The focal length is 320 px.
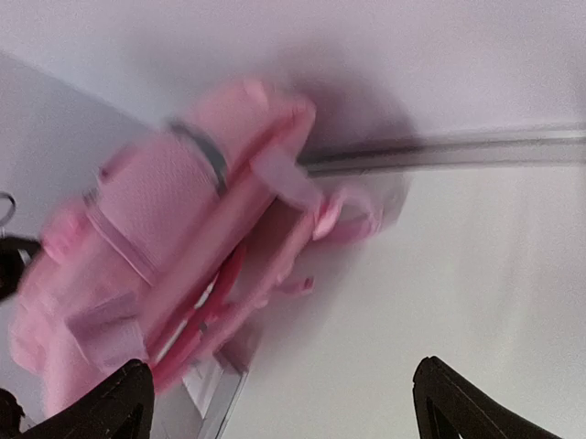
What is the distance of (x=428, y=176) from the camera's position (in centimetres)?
29.5

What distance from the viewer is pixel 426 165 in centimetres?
30.2

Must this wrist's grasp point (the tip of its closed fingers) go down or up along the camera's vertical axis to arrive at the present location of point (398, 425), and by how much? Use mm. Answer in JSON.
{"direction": "down", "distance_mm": 120}

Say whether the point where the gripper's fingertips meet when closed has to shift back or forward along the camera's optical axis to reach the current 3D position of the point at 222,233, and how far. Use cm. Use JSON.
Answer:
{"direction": "forward", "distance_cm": 13.7}

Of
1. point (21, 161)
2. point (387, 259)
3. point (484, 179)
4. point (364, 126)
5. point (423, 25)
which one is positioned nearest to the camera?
point (423, 25)

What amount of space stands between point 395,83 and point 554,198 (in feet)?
0.619

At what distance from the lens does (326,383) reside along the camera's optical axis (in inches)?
11.48

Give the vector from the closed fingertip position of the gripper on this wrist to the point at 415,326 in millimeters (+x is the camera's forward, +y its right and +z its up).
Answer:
(152, 108, -41)

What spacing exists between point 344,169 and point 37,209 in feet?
2.147

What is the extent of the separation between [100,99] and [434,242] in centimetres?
73.9

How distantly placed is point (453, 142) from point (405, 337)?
0.642 ft

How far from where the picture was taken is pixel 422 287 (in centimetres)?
25.6

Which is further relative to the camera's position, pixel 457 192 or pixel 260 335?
pixel 260 335

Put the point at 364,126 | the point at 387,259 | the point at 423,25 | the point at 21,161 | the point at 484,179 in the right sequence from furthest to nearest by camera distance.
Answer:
the point at 21,161 > the point at 364,126 > the point at 387,259 > the point at 484,179 > the point at 423,25

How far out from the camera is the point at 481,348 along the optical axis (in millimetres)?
192

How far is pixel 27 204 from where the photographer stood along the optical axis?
21.34 inches

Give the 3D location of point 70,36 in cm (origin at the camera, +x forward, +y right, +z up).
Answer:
(38.5, -36.6, 31.3)

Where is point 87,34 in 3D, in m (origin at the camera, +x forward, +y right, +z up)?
(0.370, -0.315, 0.295)

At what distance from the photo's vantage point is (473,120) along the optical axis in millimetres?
274

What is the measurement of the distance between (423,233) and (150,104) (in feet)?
1.893

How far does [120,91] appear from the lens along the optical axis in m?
0.565

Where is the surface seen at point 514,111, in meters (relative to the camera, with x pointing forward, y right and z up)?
(0.234, 0.216, 0.104)

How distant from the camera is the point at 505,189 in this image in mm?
222

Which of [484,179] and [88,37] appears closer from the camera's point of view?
[484,179]

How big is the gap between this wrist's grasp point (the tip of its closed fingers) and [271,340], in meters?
0.308

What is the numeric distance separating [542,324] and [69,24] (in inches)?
26.54

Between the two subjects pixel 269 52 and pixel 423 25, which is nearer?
pixel 423 25
